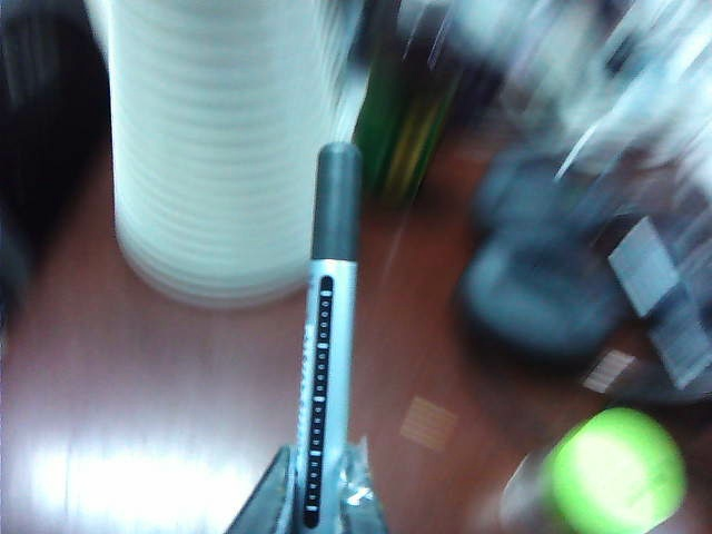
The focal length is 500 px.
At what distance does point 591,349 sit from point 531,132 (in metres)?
0.223

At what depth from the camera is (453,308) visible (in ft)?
1.172

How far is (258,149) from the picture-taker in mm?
272

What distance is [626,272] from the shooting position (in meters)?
0.355

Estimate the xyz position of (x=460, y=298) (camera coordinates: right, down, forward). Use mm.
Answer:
(70, 24, 362)

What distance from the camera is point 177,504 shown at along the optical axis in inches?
10.81

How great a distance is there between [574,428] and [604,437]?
0.287 ft

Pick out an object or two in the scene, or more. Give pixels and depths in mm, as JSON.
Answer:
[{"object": "green lid", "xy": [617, 468], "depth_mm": 234}, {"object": "big white ribbed jug", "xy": [224, 146], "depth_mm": 263}]

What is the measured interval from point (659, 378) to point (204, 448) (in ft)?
0.965

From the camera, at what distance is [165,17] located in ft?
0.722

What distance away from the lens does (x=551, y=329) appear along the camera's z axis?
0.300 m

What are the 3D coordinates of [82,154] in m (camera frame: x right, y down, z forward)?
(-0.214, -0.085, 0.390)

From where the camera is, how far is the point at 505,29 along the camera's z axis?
14.78 inches

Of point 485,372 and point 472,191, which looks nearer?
point 485,372

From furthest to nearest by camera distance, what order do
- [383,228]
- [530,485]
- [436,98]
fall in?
[383,228], [436,98], [530,485]

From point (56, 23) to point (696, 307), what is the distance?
1.545ft

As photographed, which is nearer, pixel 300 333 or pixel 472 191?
pixel 300 333

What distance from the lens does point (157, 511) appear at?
10.70 inches
